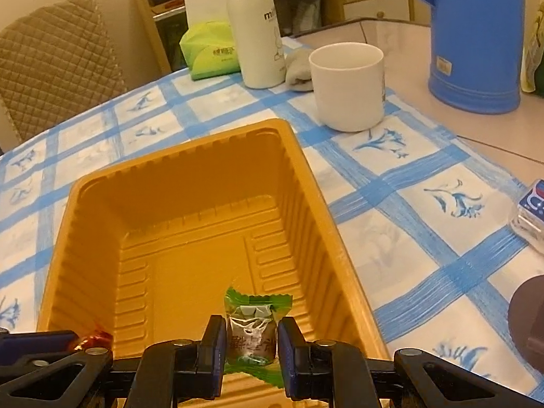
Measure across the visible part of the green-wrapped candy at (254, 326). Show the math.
True span ≈ 2.9 cm
Opposite edges: (249, 374), (258, 295)
Span in pixels = √((258 − 249)² + (374 − 295)²) = 80 px
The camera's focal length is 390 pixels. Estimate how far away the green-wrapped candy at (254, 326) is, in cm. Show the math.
Distance from the camera = focal length × true span / span in pixels = 390 × 2.9 / 80 = 14.1 cm
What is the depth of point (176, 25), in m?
1.00
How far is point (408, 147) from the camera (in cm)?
38.5
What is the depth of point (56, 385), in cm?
7.7
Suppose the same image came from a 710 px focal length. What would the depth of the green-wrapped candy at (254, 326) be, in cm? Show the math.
Distance from the camera = focal length × true span / span in pixels = 710 × 2.9 / 80 = 25.7 cm
